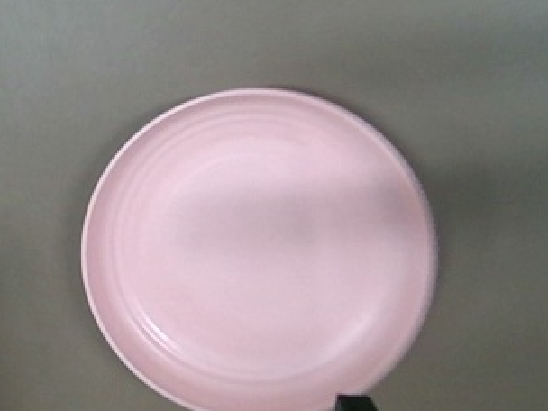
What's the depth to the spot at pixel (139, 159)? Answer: 15.6 in
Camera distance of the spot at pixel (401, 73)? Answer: 15.8 in
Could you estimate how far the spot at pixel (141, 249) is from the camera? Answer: 16.4 in
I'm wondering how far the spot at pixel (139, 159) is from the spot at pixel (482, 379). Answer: 9.7 in
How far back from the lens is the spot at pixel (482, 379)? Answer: 17.7 in
